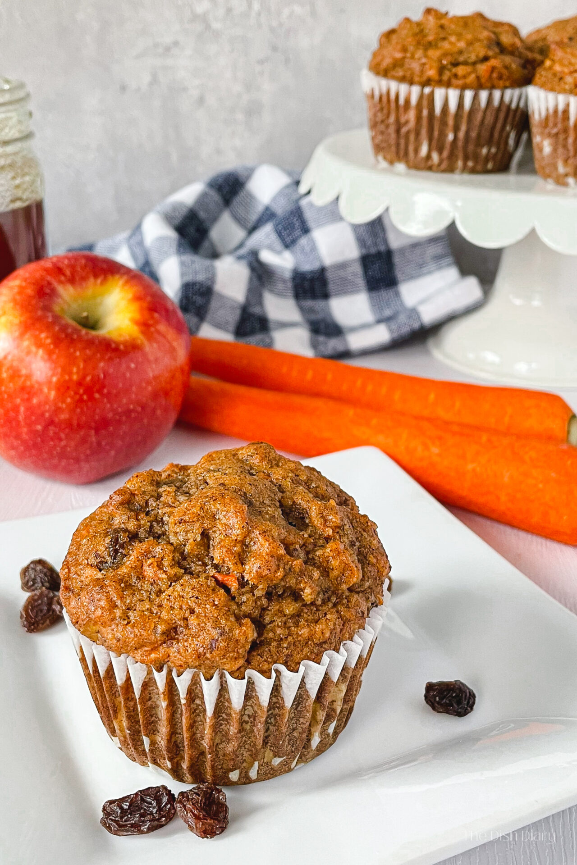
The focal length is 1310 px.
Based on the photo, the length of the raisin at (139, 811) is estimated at 17 millimeters.
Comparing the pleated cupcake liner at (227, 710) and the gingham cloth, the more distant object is the gingham cloth.
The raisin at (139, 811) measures 9 millimeters across.
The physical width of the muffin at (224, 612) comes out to 75 millimeters.
